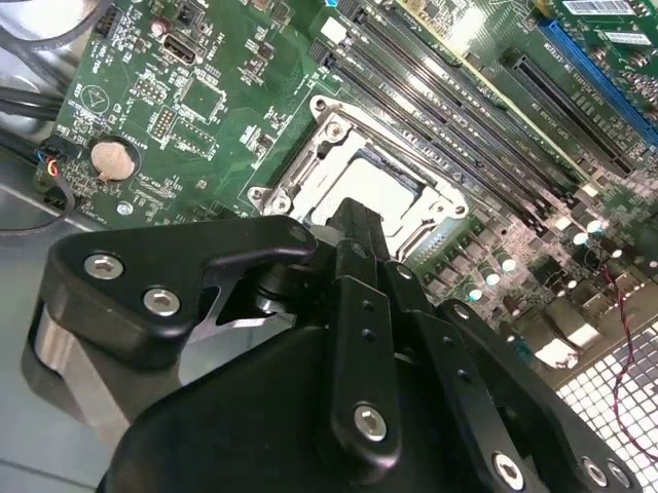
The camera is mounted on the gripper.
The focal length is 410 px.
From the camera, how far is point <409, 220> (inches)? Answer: Roughly 8.6 in.
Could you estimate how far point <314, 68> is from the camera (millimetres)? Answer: Approximately 185 mm.
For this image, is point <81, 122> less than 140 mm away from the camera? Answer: No
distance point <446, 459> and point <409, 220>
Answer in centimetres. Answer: Straight line: 16.0 cm.
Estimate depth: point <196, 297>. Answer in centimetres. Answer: I'd estimate 7.6 cm.
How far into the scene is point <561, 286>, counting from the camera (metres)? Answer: I'd say 0.244 m.
